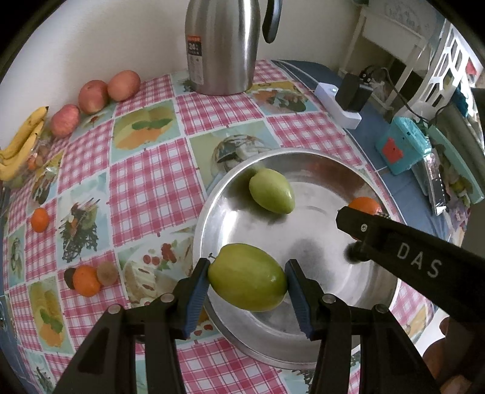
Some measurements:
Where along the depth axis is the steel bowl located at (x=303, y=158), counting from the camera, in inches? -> Around 7.8 inches
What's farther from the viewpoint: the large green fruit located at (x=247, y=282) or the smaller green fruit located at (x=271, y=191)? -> The smaller green fruit
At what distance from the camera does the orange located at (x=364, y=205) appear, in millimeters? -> Around 122 millimeters
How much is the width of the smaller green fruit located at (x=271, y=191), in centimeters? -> Around 5.2 centimeters
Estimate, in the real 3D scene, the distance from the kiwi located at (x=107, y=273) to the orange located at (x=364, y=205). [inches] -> Around 9.4 inches
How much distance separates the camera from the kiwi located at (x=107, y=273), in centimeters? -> Around 14.1 centimeters
